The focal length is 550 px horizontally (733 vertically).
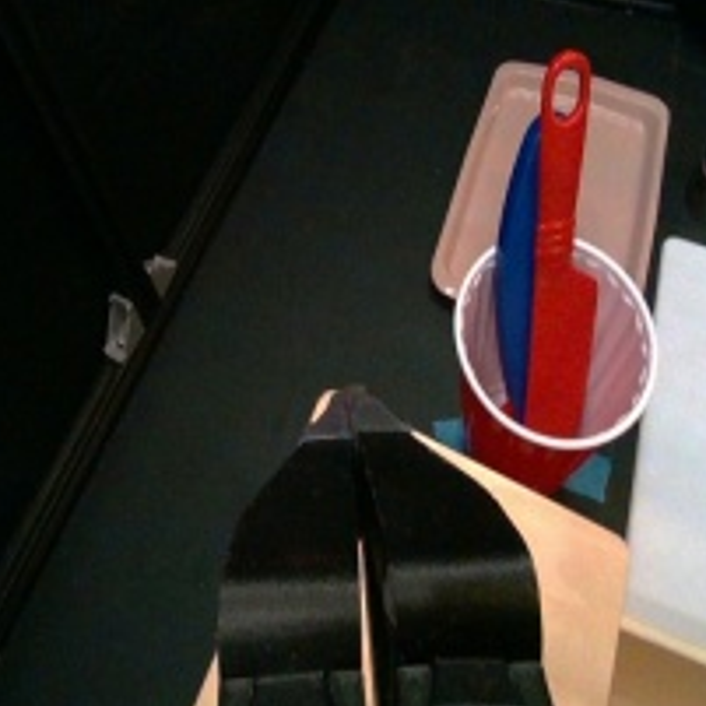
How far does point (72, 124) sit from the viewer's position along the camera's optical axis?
0.31 m

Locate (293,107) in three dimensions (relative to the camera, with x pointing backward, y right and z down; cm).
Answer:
(-53.7, -5.9, -18.3)

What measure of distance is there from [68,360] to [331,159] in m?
0.26

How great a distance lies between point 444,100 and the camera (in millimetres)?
527

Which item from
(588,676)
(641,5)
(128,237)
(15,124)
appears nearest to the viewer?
(588,676)

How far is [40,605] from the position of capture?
35.8cm

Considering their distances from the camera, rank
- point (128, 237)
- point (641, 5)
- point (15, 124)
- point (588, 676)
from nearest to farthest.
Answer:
point (588, 676) < point (15, 124) < point (128, 237) < point (641, 5)

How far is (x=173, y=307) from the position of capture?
1.474ft

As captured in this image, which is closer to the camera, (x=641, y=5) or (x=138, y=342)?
(x=138, y=342)

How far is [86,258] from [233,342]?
11.8cm

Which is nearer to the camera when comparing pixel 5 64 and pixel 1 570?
pixel 5 64

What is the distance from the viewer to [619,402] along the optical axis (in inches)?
11.34

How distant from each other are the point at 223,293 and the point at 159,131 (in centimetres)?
10.8

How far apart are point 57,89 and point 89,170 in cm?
4.4

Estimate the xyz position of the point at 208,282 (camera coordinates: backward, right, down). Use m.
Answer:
(-0.458, -0.122, -0.045)

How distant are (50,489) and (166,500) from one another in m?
0.08

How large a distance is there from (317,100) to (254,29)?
7.7 centimetres

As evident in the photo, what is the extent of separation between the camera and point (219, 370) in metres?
0.42

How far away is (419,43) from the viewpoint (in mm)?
564

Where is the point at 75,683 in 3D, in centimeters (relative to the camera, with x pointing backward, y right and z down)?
(-33.8, -17.5, 15.7)

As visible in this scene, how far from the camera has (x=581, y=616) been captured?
0.23 meters

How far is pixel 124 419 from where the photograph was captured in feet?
1.35

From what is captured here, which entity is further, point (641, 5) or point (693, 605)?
point (641, 5)
